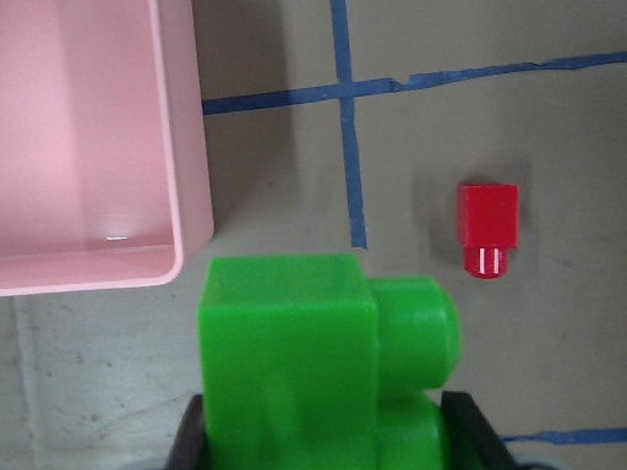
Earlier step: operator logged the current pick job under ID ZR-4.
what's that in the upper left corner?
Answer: It's a pink open-topped bin.
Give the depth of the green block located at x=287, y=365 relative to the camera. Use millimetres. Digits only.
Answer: 119
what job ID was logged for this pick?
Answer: ZR-4
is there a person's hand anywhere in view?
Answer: No, there's no hand in view.
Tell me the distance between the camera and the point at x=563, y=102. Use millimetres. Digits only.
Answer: 360
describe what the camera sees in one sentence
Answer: A bright green block is close to the camera at the gripper, above a grey surface marked with blue tape lines, with a pink bin at the upper left and a small red block on the right.
